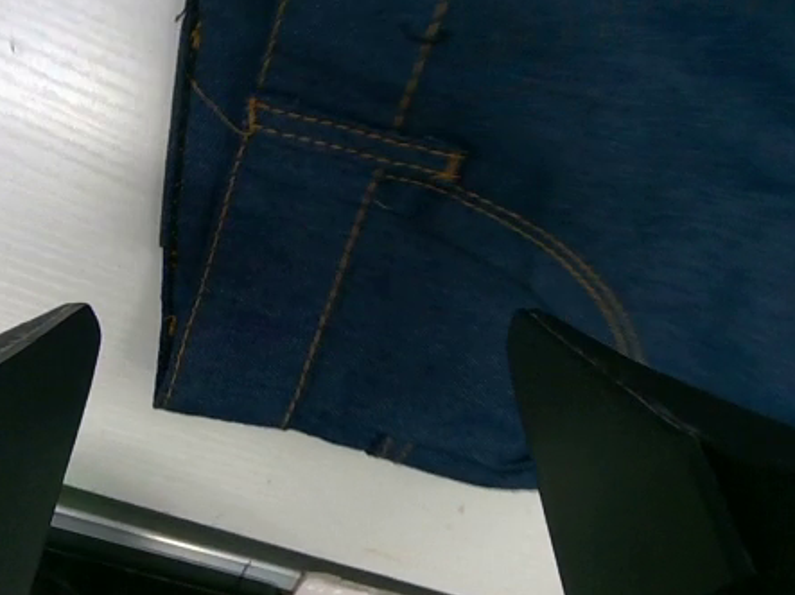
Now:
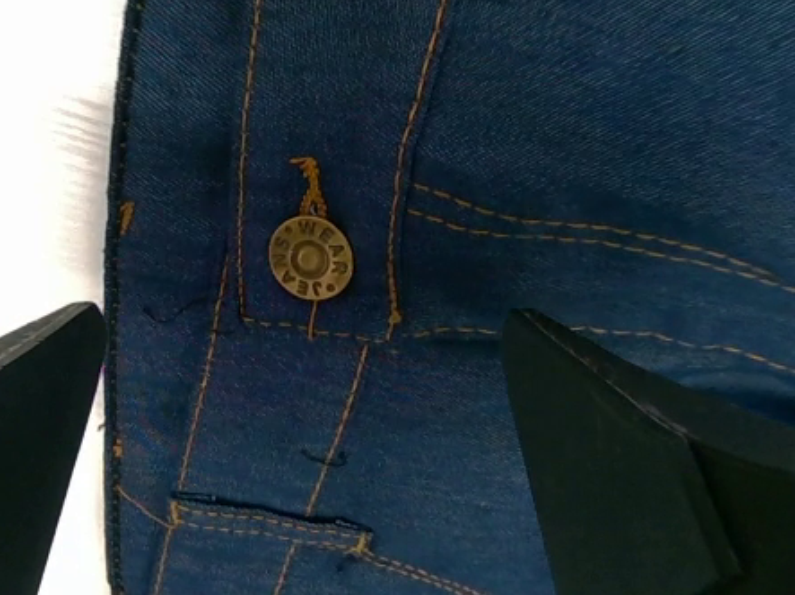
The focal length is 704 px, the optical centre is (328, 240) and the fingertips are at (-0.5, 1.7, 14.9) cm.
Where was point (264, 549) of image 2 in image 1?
[343, 182]
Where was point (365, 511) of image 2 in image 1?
[461, 117]
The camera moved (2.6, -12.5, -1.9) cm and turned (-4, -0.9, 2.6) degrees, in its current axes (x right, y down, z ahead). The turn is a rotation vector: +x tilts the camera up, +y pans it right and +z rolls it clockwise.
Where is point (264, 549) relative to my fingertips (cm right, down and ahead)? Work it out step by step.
Match in image 1: (343, 182)
Lens distortion: small
With the camera's turn undone = (343, 182) rotated by (4, 0.9, -2.6) degrees = (350, 131)
Shift in y = 131 − 549 = -418 px
Pixels from centre = 131 − 240 = -109 px
Depth = (focal length × move down − pixels from centre × move ahead) / shift = (704 × (-12.5) − (-109) × (-1.9)) / (-418) = (-8800 − 207.1) / (-418) = -9007.1 / (-418) = 21.5 cm
Right of the camera = (x − centre x) × depth / focal length = (264 − 328) × 21.5 / 704 = -2.0 cm
Down from the camera = (y − centre y) × depth / focal length = (549 − 240) × 21.5 / 704 = 9.4 cm
Offset = (right, down, depth) − fingertips = (-2.0, 9.4, 21.5) − (-0.5, 1.7, 14.9) = (-1.5, 7.7, 6.6) cm
Would closing now pinch that exact spot? no
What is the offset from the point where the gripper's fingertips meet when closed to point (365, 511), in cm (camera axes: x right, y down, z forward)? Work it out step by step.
Match in image 1: (461, 117)
Lens distortion: small
With the camera's turn undone = (461, 117) rotated by (4, 0.9, -2.6) degrees = (468, 59)
Shift in y = 59 − 511 = -452 px
Pixels from centre = 59 − 240 = -181 px
Depth = (focal length × move down − pixels from centre × move ahead) / shift = (704 × (-12.5) − (-181) × (-1.9)) / (-452) = (-8800 − 343.9) / (-452) = -9143.9 / (-452) = 20.2 cm
Right of the camera = (x − centre x) × depth / focal length = (365 − 328) × 20.2 / 704 = 1.1 cm
Down from the camera = (y − centre y) × depth / focal length = (511 − 240) × 20.2 / 704 = 7.8 cm
Offset = (right, down, depth) − fingertips = (1.1, 7.8, 20.2) − (-0.5, 1.7, 14.9) = (1.6, 6.1, 5.3) cm
Would closing now pinch that exact spot? no
